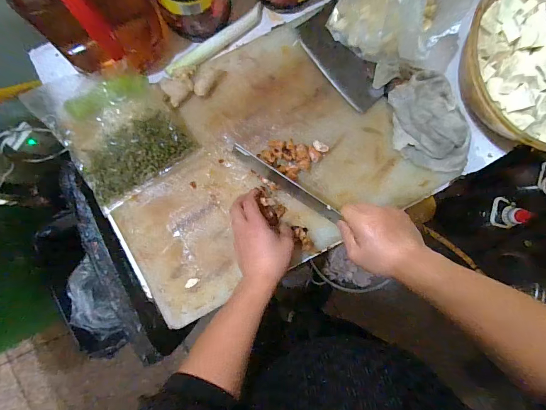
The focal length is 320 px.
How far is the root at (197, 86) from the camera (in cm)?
50.8
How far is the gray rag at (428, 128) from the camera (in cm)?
51.2
